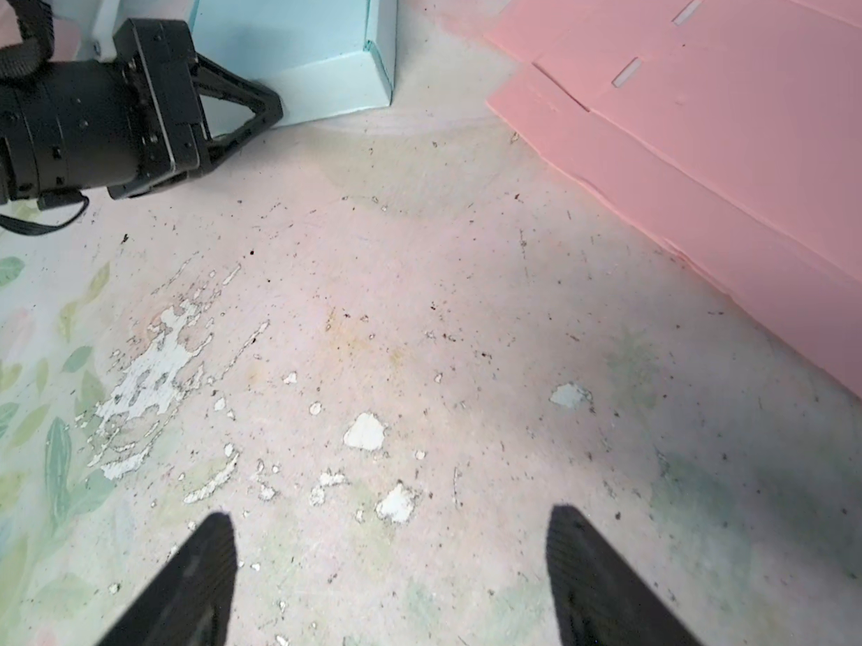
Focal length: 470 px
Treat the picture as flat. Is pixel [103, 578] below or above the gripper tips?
below
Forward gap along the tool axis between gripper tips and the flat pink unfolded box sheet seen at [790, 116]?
0.167 m
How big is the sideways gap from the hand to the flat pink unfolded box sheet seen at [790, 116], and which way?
0.195 m to the right
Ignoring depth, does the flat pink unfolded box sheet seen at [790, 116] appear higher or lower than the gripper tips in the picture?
higher
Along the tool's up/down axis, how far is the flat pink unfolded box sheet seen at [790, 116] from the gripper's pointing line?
0.046 m up
